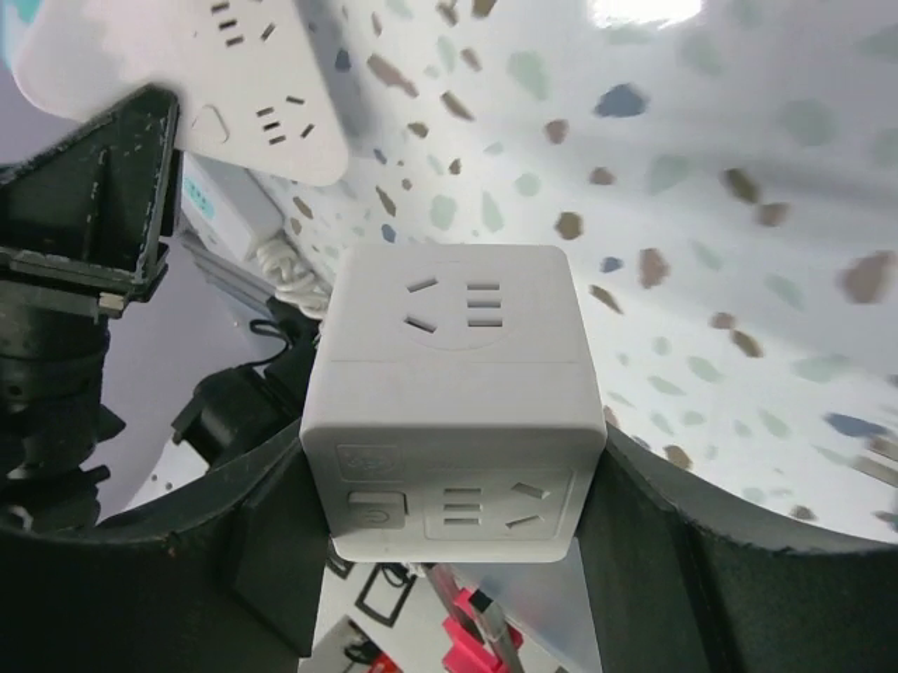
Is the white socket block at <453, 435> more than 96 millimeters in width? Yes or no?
No.

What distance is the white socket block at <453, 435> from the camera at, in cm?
10.2 centimeters.

